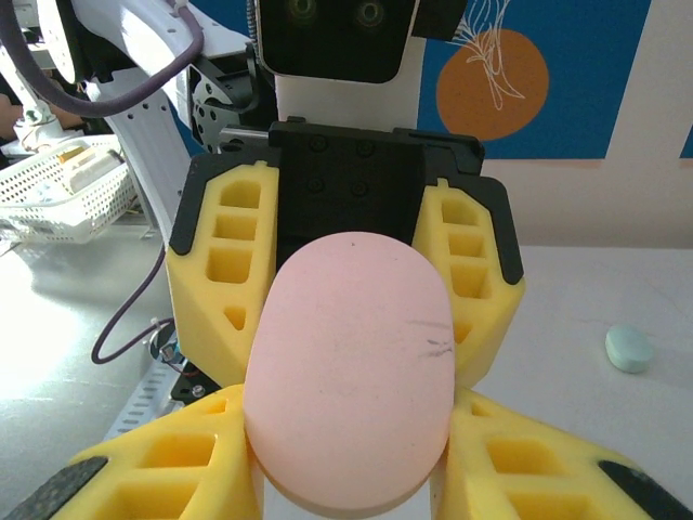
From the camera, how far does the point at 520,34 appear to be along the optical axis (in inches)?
23.09

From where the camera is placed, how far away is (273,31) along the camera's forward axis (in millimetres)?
116

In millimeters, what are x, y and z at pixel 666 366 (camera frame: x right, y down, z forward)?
(372, 125, 483)

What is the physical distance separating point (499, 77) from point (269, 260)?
62.8cm

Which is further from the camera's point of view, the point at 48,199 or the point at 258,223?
the point at 48,199

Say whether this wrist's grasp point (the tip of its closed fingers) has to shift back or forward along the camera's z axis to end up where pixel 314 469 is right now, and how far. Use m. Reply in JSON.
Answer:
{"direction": "back", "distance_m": 0.021}

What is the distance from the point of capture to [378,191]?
0.153m

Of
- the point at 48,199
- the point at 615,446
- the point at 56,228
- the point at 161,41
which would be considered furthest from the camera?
the point at 48,199

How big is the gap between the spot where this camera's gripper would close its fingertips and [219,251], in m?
0.051

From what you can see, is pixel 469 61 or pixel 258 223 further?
pixel 469 61

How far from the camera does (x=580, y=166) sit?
67.7cm

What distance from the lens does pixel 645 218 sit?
71.1cm

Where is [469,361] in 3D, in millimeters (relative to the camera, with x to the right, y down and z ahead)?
(30, 24, 99)

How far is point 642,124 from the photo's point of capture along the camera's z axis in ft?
2.068

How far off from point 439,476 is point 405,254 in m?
0.045

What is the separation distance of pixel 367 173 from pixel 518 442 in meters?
0.103

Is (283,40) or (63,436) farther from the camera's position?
(63,436)

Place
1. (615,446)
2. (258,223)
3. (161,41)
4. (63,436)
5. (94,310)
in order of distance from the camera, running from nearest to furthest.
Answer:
1. (258,223)
2. (161,41)
3. (615,446)
4. (63,436)
5. (94,310)

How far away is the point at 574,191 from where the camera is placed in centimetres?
70.2

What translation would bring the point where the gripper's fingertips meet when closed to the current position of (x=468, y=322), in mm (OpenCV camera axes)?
(29, -19, 10)

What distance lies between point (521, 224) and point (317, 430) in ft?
2.462

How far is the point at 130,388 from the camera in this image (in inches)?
19.94

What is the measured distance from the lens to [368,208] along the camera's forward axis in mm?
156

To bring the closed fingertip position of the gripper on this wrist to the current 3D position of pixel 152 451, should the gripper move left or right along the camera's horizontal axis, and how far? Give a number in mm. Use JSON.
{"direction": "left", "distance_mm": 31}

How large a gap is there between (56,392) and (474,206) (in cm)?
57.0

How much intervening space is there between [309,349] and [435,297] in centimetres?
2.9

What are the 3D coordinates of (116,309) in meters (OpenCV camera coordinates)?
(-0.339, 0.076, 0.630)
